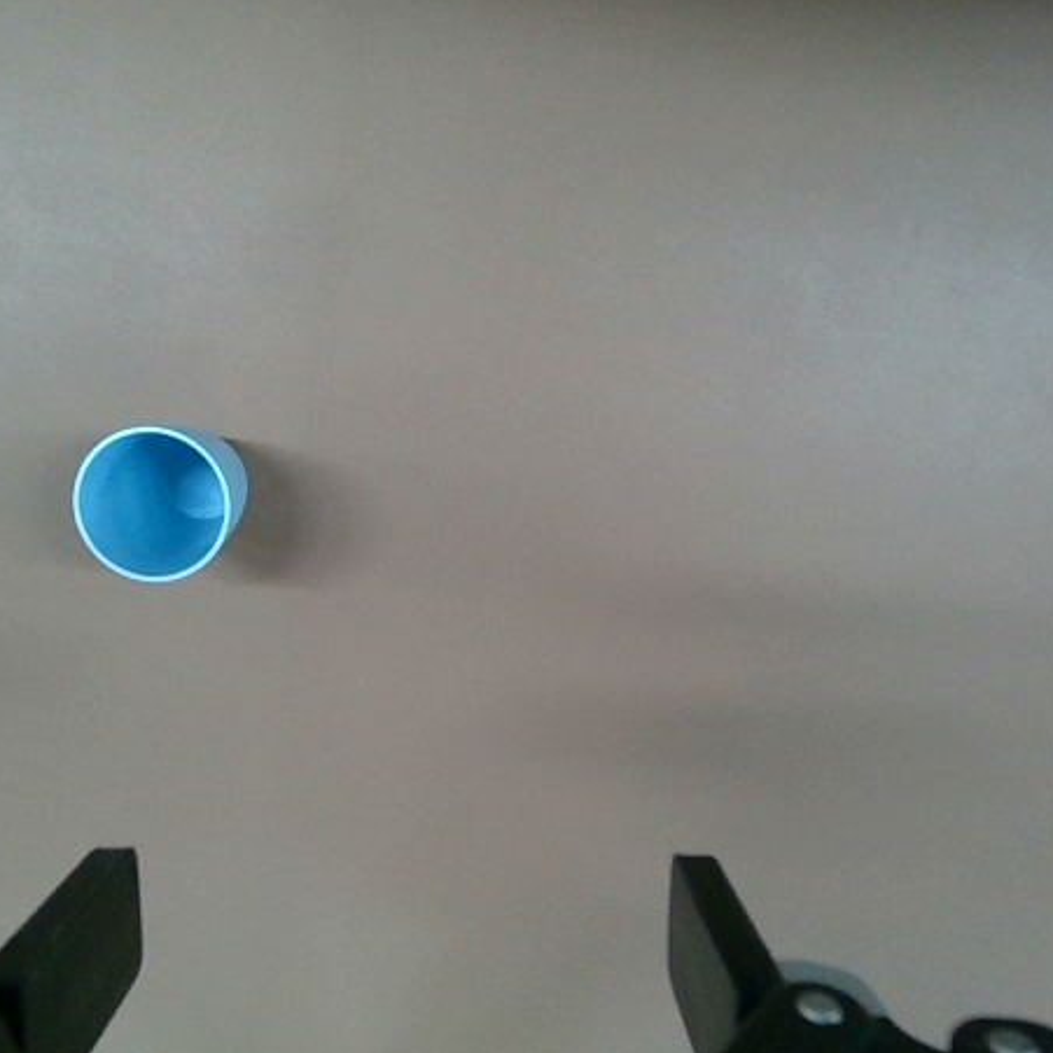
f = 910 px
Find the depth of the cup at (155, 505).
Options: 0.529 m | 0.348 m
0.529 m
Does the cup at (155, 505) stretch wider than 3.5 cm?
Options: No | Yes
Yes
